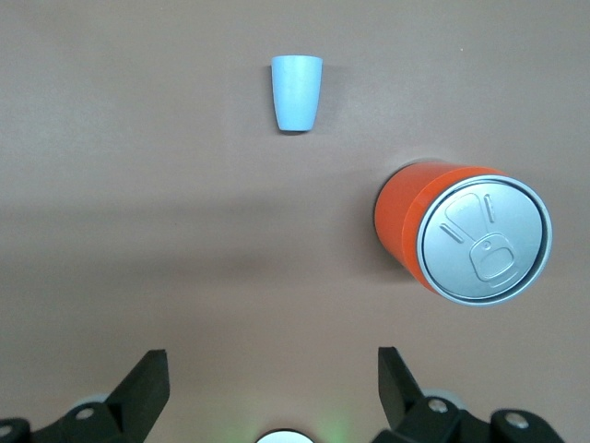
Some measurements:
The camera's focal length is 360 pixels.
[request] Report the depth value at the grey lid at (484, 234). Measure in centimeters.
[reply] approx. 42.7 centimeters
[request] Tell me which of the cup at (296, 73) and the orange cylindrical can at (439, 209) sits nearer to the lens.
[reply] the orange cylindrical can
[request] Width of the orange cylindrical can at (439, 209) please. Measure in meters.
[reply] approx. 0.164 meters
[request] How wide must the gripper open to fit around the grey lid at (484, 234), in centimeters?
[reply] approx. 16.4 centimeters
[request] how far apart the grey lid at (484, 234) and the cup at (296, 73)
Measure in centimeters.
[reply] approx. 33.6 centimeters
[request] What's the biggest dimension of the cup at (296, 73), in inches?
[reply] approx. 4.2 inches
